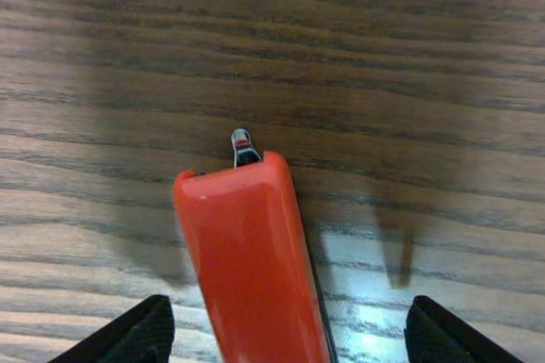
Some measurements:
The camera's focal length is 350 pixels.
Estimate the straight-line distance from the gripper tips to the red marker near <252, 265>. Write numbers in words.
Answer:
three centimetres
